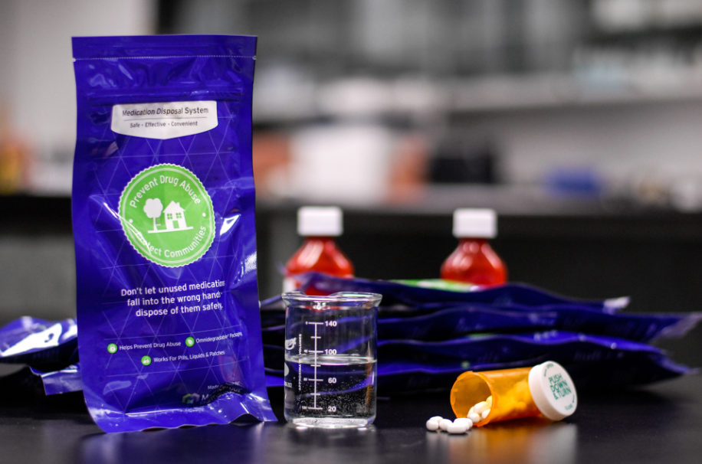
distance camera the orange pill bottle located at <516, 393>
0.680 meters
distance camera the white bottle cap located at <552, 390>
0.680 meters
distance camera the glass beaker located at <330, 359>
0.658 meters
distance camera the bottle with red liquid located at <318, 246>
0.894 meters
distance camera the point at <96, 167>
0.663 meters
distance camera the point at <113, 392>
0.648 meters
